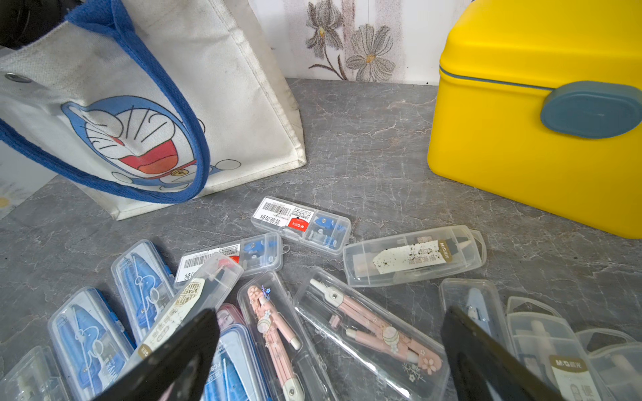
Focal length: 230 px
Input: If the camera pans right, does the yellow lidded box at pixel (520, 139) leave the frame earlier or later than whatever is at the centre right now?
Output: later
Input: If the white canvas bag at pixel (222, 87) must leave the photo by the nearest side, which way does it travel, right or left?
Output: left
